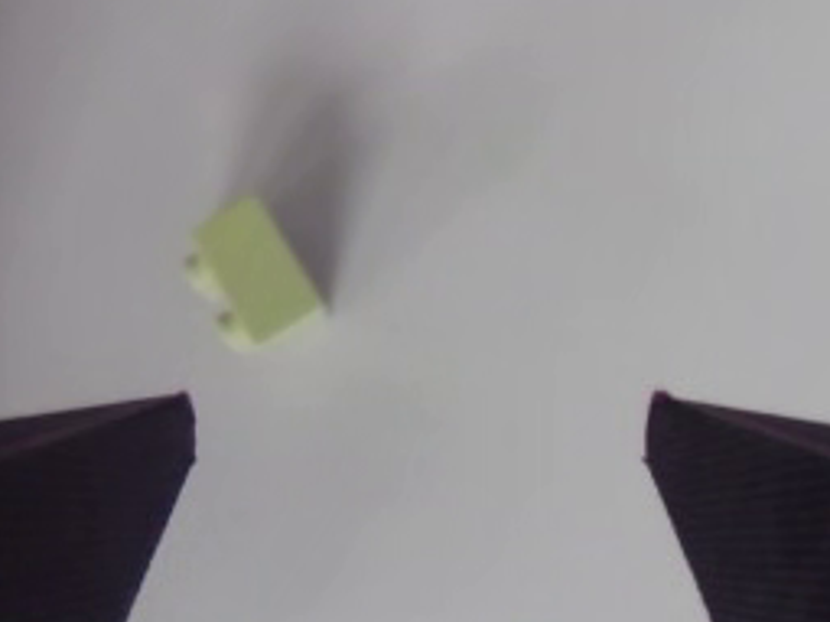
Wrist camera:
> What is the longest measurement of the light green duplo brick at pixel (245,271), in meters? Round it.
0.03 metres
> What does the light green duplo brick at pixel (245,271) measure across, in meters? Round it.
0.02 metres
> Where along the depth axis is the light green duplo brick at pixel (245,271), counting from the camera, in meters? Round it.
0.17 metres
